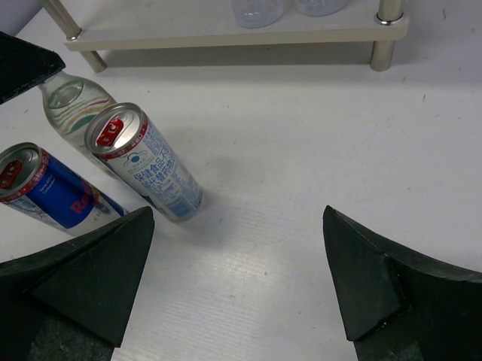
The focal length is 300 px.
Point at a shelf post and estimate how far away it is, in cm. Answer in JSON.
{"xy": [96, 63], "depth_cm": 50.7}
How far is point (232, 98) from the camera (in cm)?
40.9
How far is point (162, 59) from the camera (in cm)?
49.5
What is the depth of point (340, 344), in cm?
23.8
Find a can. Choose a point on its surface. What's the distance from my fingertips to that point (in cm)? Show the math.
Where the fingertips would meet: pixel (236, 215), depth ≈ 14.9 cm
Can: pixel (39, 187), depth ≈ 23.1 cm
Forward = object depth − fingertip depth = 23.1 − 14.9 = 8.2 cm
Right of the fingertips ≈ -15.8 cm
Down from the fingertips ≈ -1.2 cm
Straight-line distance = √(forward² + right² + down²) = √(8.2² + (-15.8)² + (-1.2)²) = 17.8 cm
